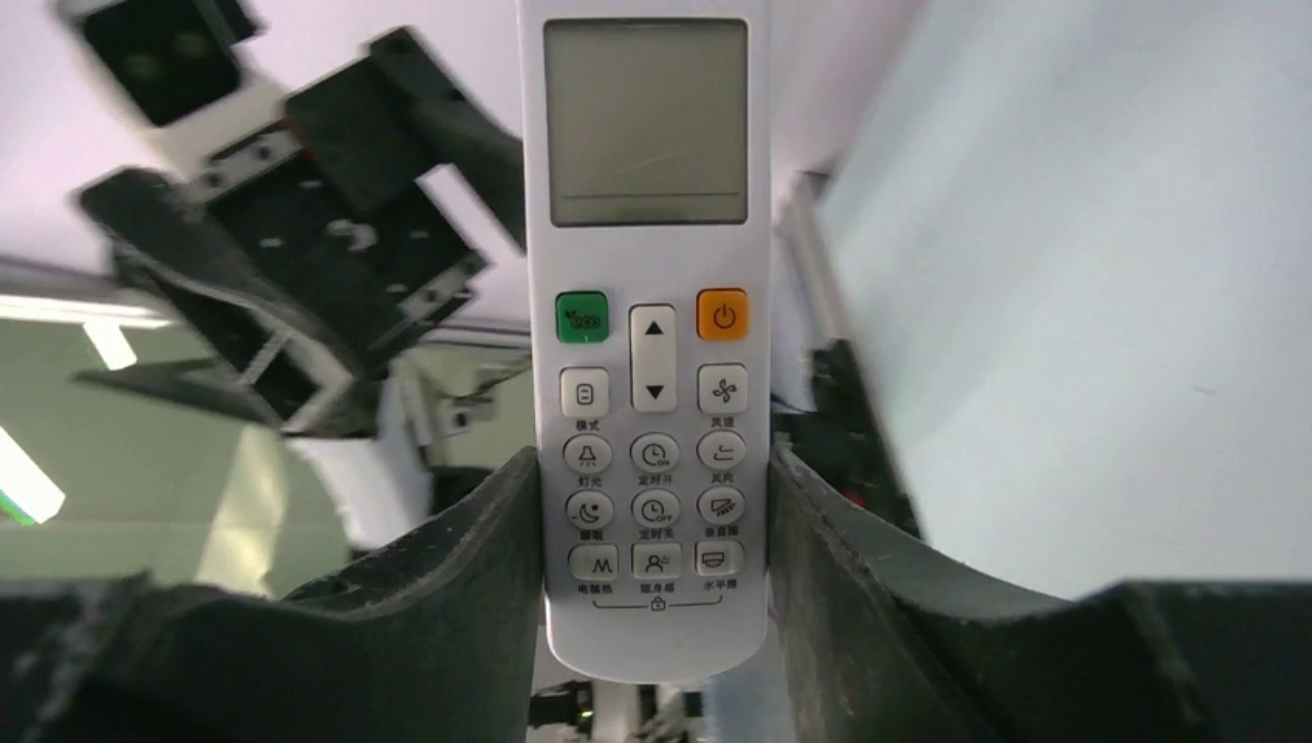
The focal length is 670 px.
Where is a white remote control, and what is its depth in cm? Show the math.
Position in the image: (644, 68)
Endpoints: (532, 342), (767, 338)
Size in the image = √((767 - 532)² + (342 - 338)²) = 235 px
True size ≈ 4.3 cm
Depth = focal length × true size / size in the image = 670 × 4.3 / 235 = 12.3 cm
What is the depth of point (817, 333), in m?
0.626
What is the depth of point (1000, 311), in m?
0.403
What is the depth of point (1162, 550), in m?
0.294
